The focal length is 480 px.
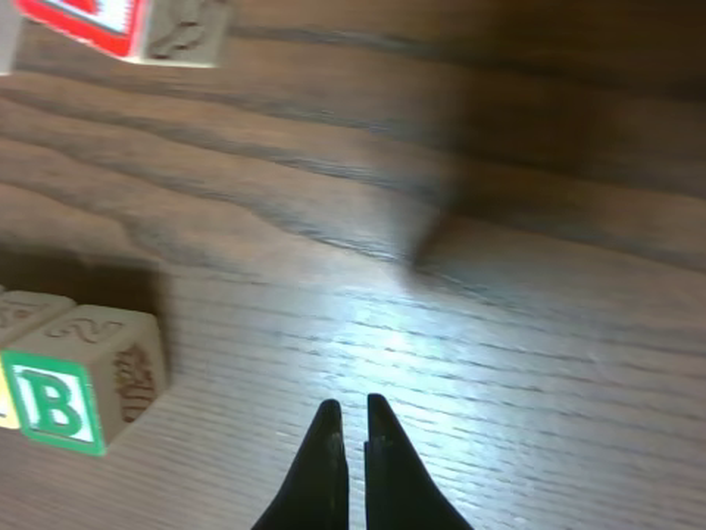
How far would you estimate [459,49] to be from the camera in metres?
0.100

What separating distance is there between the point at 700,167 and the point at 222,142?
0.350 feet

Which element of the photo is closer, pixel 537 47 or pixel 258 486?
pixel 537 47

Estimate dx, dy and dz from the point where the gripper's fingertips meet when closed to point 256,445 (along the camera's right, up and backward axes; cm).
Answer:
(-2.9, -2.4, -5.9)

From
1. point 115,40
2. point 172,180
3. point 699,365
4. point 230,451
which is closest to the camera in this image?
point 115,40

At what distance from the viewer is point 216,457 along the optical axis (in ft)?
0.526

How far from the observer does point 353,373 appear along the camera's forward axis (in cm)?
13.4

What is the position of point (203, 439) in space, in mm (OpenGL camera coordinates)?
(-50, -59, -159)

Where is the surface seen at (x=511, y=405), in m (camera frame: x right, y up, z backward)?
(0.041, -0.036, -0.125)

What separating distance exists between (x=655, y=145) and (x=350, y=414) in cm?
10.1

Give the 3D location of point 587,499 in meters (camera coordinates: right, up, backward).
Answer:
(0.062, -0.062, -0.128)

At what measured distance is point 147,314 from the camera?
14.6 cm

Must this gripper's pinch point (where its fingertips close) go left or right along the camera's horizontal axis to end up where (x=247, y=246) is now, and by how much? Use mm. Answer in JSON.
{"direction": "left", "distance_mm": 26}

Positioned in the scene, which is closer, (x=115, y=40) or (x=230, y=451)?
(x=115, y=40)

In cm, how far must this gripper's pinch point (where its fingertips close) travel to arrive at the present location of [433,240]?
5.0

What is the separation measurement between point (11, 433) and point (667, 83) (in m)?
0.244

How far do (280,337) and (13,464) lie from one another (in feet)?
0.487

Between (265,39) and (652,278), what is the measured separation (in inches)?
4.03

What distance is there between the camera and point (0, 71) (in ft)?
0.418

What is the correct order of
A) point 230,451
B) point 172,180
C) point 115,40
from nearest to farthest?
point 115,40
point 172,180
point 230,451

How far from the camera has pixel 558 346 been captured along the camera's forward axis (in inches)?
4.57

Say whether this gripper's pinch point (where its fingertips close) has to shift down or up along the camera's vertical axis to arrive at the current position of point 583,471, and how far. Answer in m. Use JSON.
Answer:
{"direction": "down", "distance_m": 0.020}

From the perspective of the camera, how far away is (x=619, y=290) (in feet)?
0.354

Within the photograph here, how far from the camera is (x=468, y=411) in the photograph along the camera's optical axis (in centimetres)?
12.9

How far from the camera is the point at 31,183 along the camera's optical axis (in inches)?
5.62

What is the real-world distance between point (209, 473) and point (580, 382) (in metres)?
0.123
